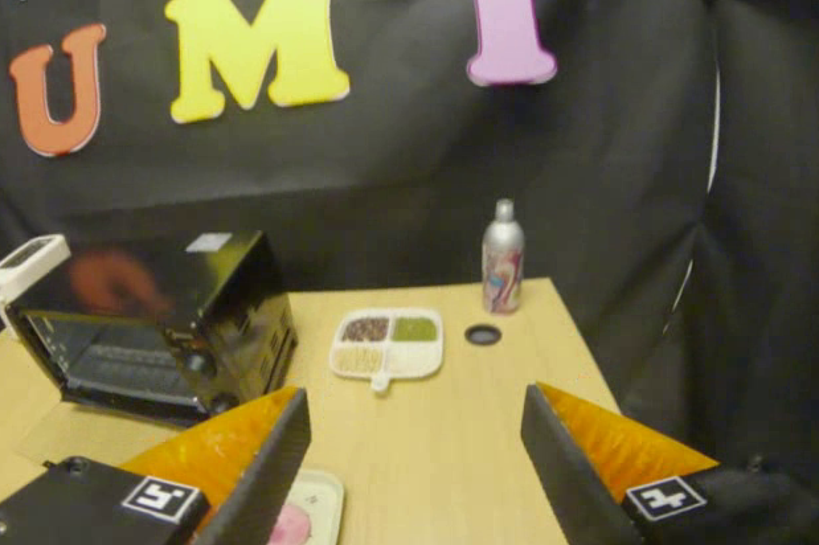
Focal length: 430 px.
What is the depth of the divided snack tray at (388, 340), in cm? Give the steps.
Real span ≈ 16.8 cm
Edge pixels: (331, 350), (442, 350)
Span in pixels = 442 - 331 = 111 px
Distance = focal length * real span / span in pixels = 430 * 16.8 / 111 = 65.1 cm
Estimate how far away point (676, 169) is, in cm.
76.6
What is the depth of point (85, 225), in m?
0.714
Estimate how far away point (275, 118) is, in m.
0.705
